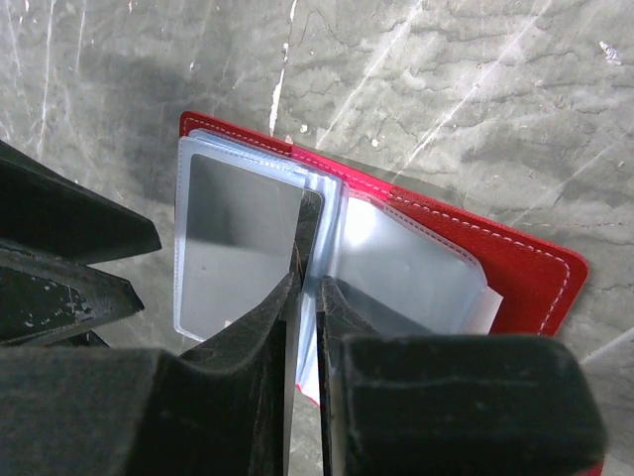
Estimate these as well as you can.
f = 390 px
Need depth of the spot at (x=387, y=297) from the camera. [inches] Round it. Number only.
5
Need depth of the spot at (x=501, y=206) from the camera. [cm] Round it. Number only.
11
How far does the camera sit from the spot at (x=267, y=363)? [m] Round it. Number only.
0.07
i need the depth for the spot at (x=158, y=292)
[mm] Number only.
226
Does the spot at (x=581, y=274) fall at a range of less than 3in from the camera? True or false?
False
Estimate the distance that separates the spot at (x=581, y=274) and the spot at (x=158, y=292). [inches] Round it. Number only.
8
